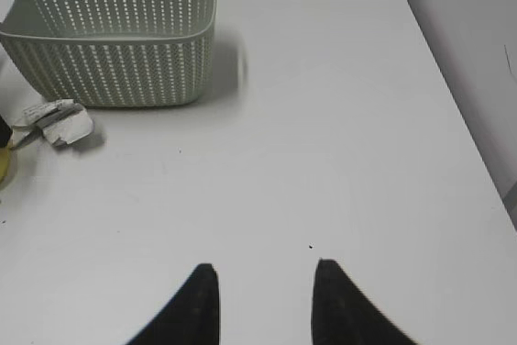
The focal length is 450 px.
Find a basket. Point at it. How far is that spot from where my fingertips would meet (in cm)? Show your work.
Where the fingertips would meet: at (268, 298), depth ~ 12.1 cm
Basket: at (97, 52), depth ~ 41.5 cm
Forward = object depth - fingertip depth = 41.5 - 12.1 = 29.4 cm
Right of the fingertips ~ -15.9 cm
Down from the fingertips ~ -16.3 cm
Total distance = sqrt(forward**2 + right**2 + down**2) = sqrt(29.4**2 + (-15.9)**2 + (-16.3)**2) = 37.2 cm
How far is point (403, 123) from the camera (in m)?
0.494
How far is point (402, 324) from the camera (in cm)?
36.0
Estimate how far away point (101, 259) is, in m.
0.379
